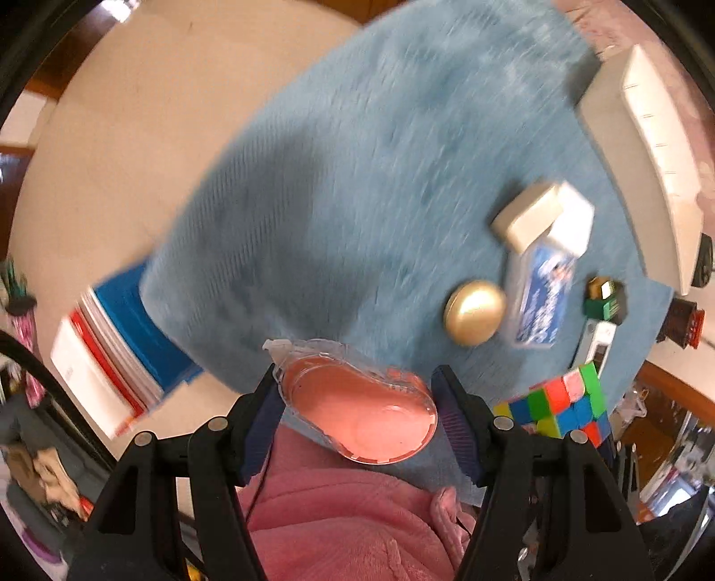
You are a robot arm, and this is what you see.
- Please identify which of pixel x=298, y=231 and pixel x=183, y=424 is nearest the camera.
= pixel x=298, y=231
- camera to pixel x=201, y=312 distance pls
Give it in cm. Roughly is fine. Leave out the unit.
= 20
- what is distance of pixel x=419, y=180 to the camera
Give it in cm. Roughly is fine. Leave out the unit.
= 19
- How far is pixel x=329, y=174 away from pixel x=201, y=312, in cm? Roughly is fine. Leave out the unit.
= 15
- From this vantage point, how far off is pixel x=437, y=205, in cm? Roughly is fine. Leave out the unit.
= 20
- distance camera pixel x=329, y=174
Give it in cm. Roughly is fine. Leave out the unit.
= 18
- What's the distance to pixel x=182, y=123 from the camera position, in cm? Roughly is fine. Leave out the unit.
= 58
